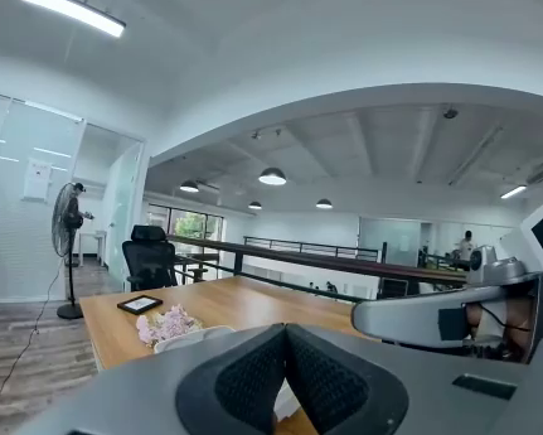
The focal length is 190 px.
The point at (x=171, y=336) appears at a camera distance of 0.4 m.
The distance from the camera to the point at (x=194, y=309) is 0.7 m.
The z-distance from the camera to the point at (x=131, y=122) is 2.4 m.
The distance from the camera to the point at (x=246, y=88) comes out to 1.8 m.
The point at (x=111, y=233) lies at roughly 3.0 m from the camera.
